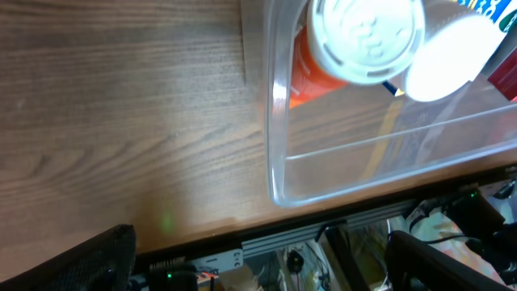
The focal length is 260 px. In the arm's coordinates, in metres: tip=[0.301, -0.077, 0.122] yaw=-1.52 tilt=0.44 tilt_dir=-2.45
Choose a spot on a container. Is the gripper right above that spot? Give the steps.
Container: pixel (363, 138)
Going straight down, the gripper lands at: (208, 62)
Offset right in the picture ≈ 0.164 m
Offset up in the picture ≈ -0.119 m
Picture right, in the arm's axes = (cos(yaw), sin(yaw)) = (cos(-1.52), sin(-1.52)) = (0.051, -0.999)
Picture up, in the arm's axes = (-sin(yaw), cos(yaw)) = (0.999, 0.051)
Move = offset right × picture right + offset up × picture up = 0.164 × (0.051, -0.999) + (-0.119) × (0.999, 0.051) = (-0.111, -0.170) m
New position = tip + move = (0.301, -0.077) + (-0.111, -0.170) = (0.190, -0.247) m
Length of the move = √((-0.111)² + (-0.170)²) = 0.203 m
Lined up (within 0.02 m)? 0.203 ≥ 0.02, so no
